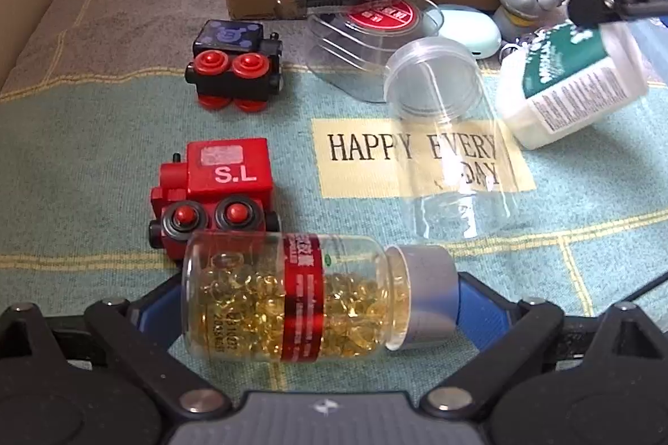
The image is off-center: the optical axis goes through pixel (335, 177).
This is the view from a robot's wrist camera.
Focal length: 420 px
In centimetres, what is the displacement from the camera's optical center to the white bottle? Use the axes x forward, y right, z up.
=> (18.5, 12.8, 5.1)
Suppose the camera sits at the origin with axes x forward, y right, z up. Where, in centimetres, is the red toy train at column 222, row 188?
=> (16.7, -4.1, -0.5)
